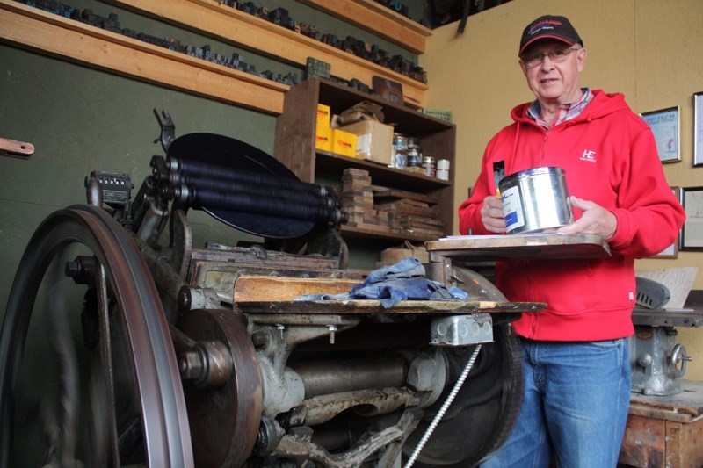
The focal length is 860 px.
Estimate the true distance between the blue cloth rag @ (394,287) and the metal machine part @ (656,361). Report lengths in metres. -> 1.59
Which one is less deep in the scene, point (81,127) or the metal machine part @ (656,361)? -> metal machine part @ (656,361)
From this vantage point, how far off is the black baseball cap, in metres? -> 2.37
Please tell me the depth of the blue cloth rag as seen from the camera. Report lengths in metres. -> 1.86
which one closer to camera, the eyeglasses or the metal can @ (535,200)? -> metal can
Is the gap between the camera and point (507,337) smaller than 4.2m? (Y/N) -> Y.
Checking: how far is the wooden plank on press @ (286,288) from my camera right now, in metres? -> 2.09
